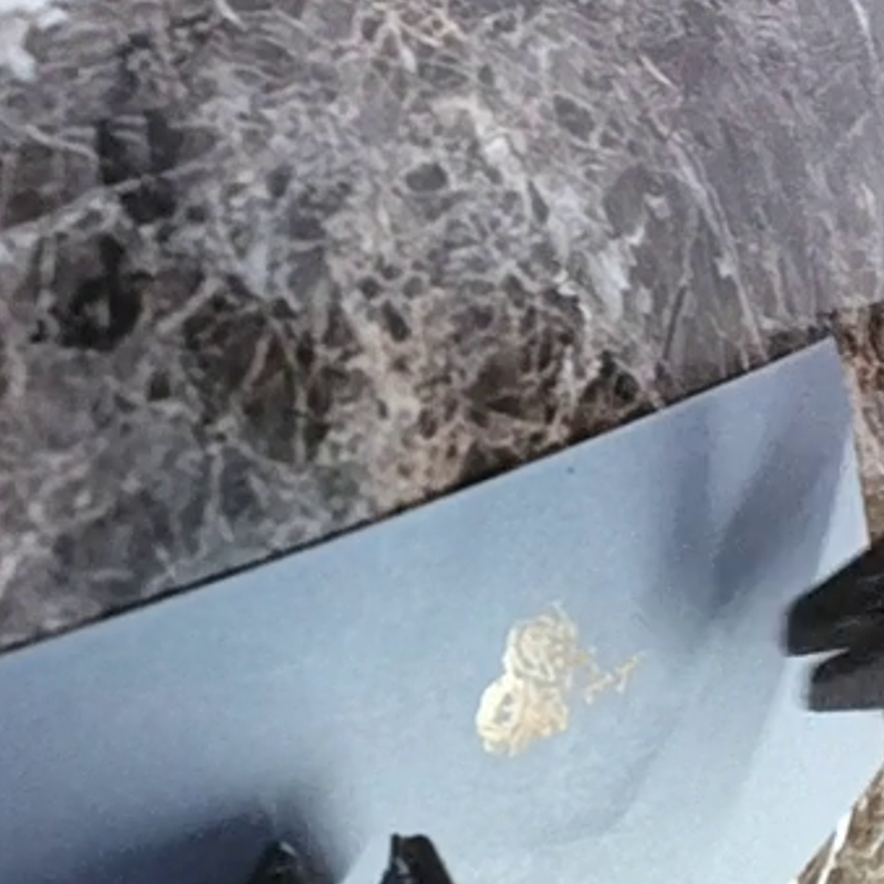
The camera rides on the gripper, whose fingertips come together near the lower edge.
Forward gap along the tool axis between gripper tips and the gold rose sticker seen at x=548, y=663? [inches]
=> 1.3
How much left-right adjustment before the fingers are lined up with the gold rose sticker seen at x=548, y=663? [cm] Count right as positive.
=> 2.9
